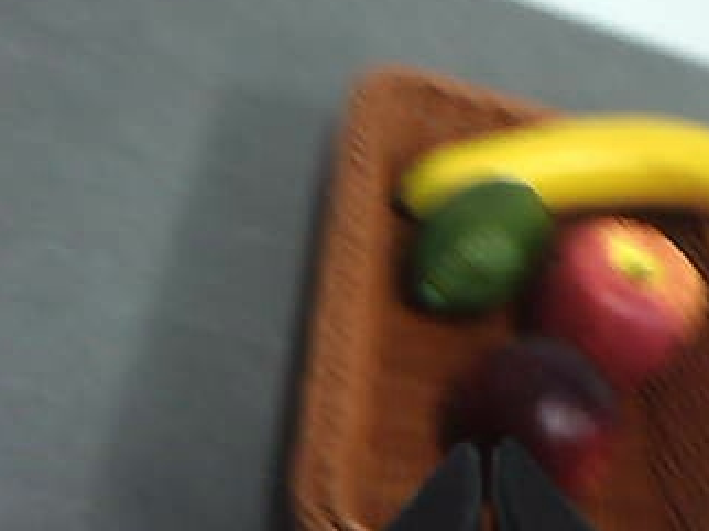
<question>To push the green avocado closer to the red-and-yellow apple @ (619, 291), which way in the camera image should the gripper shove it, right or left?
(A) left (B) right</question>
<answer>(B)</answer>
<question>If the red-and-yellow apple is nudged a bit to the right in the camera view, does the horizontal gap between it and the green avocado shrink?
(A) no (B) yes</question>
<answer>(A)</answer>
